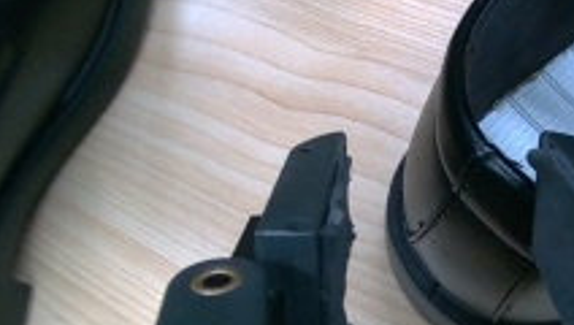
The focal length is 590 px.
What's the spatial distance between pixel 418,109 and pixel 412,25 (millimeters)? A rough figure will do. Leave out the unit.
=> 38
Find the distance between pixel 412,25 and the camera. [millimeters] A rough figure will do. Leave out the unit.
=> 232
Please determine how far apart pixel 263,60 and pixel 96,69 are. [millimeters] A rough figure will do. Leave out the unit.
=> 62
